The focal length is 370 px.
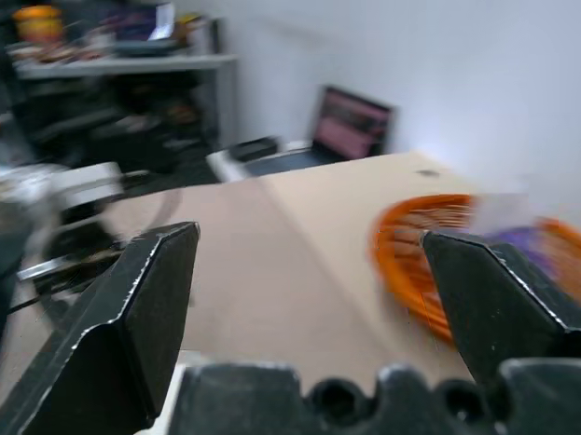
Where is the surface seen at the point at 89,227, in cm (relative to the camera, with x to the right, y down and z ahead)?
(-17.6, 0.9, 32.0)

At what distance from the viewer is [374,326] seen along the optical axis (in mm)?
407

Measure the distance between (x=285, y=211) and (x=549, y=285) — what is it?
0.56 metres

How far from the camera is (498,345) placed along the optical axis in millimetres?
71

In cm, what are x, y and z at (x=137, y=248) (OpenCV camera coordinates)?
(-3.1, 0.6, 7.4)

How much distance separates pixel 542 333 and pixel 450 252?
1.15 inches

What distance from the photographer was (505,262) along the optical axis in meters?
0.07

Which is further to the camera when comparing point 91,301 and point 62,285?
point 62,285

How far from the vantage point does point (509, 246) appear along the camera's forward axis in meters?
0.08

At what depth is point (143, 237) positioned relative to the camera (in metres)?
0.08

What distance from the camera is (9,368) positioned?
34.1cm

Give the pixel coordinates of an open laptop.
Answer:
(351, 124)

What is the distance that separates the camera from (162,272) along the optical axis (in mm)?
73

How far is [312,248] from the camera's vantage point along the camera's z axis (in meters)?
0.53

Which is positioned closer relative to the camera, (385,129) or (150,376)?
(150,376)

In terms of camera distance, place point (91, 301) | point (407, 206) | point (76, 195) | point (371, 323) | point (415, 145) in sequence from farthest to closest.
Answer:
point (415, 145) → point (407, 206) → point (371, 323) → point (76, 195) → point (91, 301)
